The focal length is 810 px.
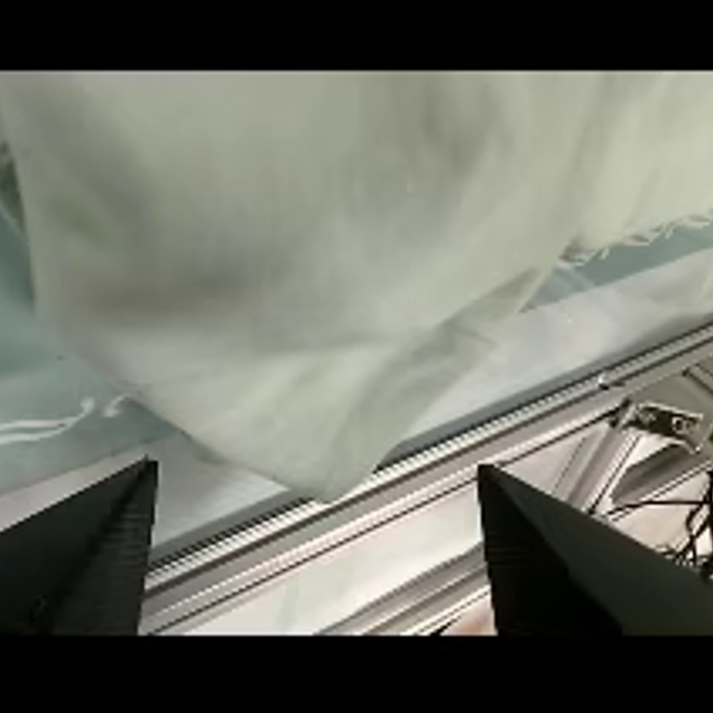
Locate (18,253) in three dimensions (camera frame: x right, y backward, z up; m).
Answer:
(-0.062, -0.146, 0.019)

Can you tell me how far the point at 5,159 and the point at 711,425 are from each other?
0.263 m

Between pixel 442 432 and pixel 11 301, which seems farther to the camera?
pixel 442 432

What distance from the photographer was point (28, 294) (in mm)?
152

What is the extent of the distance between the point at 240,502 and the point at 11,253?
0.412 feet

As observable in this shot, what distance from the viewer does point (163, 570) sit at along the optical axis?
0.248 metres

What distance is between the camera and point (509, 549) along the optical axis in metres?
0.105

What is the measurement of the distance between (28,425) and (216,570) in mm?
107

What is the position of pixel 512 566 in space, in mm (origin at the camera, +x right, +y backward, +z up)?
(20, -104, -27)

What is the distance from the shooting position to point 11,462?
178 mm

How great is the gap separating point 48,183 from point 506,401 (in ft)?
0.686

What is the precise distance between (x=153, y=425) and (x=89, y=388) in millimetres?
25

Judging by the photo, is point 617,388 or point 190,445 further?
point 617,388

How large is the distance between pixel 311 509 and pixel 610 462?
0.521 ft

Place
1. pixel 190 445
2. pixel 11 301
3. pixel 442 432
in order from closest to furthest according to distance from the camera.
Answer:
pixel 11 301, pixel 190 445, pixel 442 432

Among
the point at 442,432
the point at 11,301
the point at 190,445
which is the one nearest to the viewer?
the point at 11,301

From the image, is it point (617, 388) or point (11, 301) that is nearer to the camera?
point (11, 301)

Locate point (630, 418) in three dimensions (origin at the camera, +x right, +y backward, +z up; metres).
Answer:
(0.106, -0.317, -0.024)

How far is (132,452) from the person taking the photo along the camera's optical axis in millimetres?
200

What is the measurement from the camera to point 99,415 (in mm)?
185

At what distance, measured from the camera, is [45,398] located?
0.172 metres

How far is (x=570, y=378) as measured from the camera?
1.069 ft

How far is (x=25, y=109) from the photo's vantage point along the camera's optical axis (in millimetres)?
127
